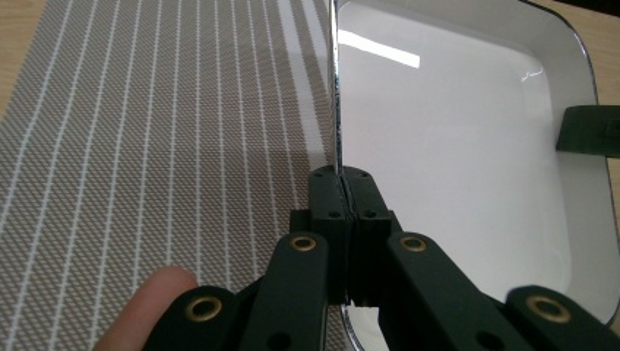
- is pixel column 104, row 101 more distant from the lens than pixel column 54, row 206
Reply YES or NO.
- YES
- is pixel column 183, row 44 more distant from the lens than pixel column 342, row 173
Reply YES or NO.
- YES
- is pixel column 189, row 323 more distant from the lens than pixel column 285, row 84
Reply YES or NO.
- NO
